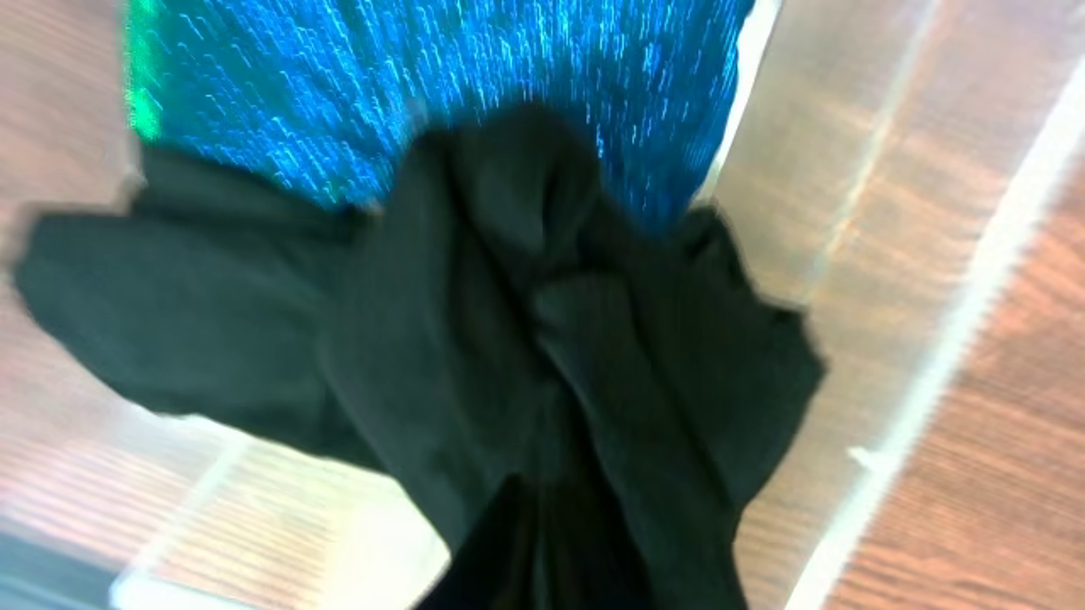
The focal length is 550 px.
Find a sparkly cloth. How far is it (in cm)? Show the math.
Position in the image: (292, 87)
Opposite edges: (131, 114), (728, 114)
Apparent size = 728 - 131 = 597 px
True size ≈ 22.5 cm
Distance from the camera = focal length · true size / apparent size = 550 · 22.5 / 597 = 20.7 cm
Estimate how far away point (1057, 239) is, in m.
0.218
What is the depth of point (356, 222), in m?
0.214
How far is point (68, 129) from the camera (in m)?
0.236
